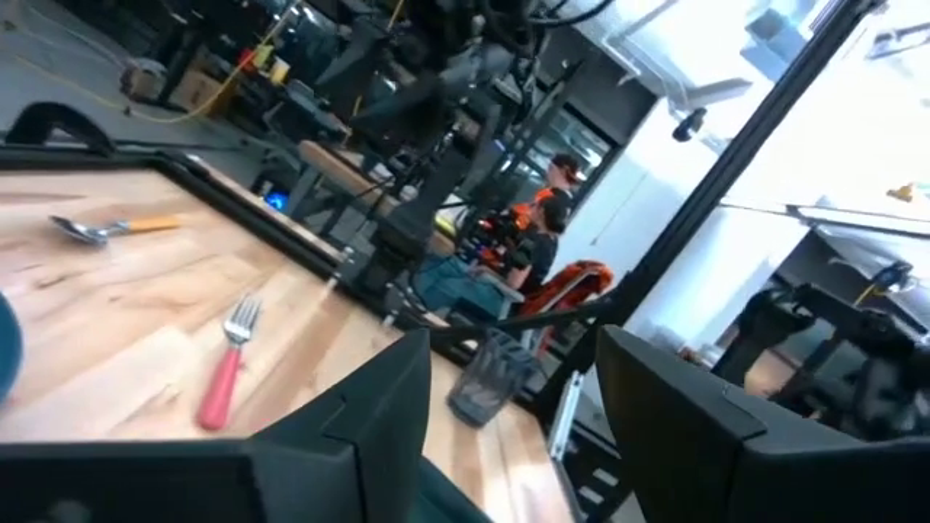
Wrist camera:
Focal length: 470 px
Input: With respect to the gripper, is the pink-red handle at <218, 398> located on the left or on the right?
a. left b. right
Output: a. left
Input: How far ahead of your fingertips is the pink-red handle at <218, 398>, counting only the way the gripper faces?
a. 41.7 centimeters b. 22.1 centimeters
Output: b. 22.1 centimeters
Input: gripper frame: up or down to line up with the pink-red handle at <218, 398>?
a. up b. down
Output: b. down
